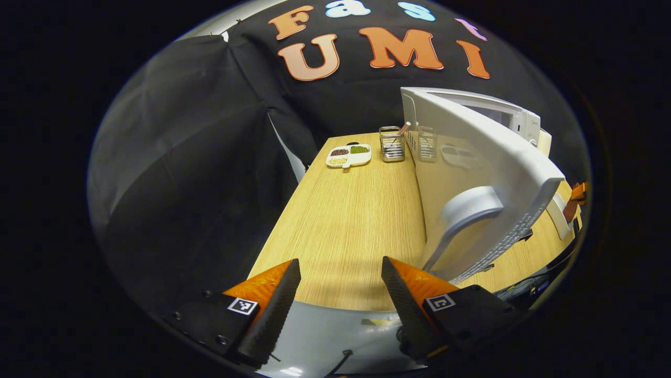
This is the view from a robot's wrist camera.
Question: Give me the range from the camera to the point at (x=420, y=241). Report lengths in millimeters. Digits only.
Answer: 293

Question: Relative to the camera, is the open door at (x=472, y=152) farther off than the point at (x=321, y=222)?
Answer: No

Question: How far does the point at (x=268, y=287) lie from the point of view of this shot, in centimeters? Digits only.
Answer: 8.7

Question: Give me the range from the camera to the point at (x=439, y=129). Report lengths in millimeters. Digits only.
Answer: 207

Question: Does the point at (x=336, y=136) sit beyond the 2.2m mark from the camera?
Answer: No

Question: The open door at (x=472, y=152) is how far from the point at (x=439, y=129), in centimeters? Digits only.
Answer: 11.3

